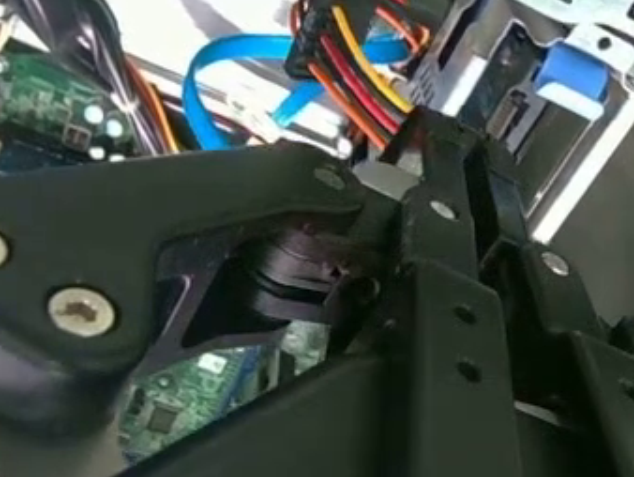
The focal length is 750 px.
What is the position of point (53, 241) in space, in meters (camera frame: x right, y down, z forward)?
(-0.026, 0.000, 0.078)

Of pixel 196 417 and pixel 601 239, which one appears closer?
pixel 601 239

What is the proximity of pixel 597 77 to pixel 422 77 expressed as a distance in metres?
0.07

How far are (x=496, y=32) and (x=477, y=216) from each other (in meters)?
0.06

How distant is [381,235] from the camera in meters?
0.12

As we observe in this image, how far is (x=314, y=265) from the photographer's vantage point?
0.363 ft

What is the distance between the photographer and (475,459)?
0.227ft

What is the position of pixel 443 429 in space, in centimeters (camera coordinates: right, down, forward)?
(1.2, 1.8, 7.1)

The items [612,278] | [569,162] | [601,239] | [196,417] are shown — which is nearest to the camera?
[569,162]

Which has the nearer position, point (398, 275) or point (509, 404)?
point (509, 404)

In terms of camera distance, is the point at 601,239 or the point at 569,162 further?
the point at 601,239

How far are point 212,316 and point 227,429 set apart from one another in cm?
3.6

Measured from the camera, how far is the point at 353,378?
0.08 metres

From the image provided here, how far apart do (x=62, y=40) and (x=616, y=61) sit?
6.01 inches

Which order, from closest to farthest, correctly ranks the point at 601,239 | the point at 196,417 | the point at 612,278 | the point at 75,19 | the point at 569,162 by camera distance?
the point at 569,162
the point at 75,19
the point at 612,278
the point at 601,239
the point at 196,417

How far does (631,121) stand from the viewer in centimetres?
17.7

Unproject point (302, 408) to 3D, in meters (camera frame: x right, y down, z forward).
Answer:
(-0.001, 0.017, 0.077)

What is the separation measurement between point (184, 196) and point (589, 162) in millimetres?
126

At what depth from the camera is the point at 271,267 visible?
0.360ft

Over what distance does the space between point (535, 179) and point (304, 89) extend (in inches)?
4.24

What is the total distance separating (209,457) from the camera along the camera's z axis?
0.224 feet

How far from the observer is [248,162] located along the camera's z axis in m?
0.10

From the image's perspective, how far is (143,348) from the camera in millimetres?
73
